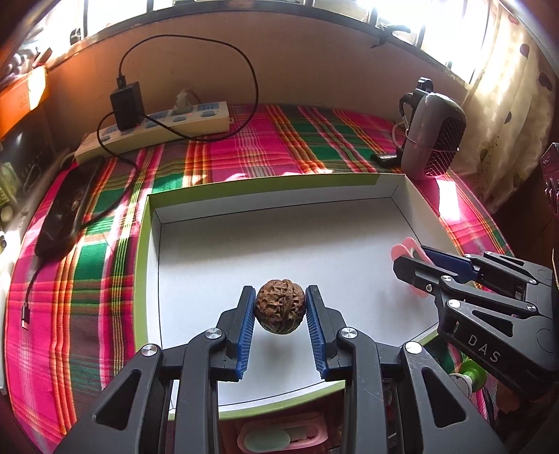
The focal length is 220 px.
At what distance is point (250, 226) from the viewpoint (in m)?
0.171

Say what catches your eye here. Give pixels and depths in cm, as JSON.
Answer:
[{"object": "walnut", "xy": [279, 310], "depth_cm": 10.1}, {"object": "empty box", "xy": [279, 240], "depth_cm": 16.7}]

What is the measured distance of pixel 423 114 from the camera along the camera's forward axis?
0.613 ft

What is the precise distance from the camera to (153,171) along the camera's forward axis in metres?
0.208

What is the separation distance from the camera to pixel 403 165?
0.248 meters

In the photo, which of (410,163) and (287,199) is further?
(410,163)

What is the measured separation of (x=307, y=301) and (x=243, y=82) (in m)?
0.385

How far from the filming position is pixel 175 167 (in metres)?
0.213

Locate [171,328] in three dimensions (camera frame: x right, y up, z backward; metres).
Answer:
(-0.070, -0.059, -0.117)

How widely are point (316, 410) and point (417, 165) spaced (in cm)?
28.6

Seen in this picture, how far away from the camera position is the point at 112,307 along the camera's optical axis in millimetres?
117

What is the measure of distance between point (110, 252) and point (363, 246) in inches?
8.62

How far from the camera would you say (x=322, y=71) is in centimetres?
31.8

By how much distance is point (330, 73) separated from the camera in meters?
0.324

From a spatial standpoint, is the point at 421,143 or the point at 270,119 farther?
the point at 270,119

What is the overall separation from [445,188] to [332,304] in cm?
29.8

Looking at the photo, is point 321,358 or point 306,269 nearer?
point 321,358

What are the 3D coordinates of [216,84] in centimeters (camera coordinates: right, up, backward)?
(-11.2, 27.4, -30.3)
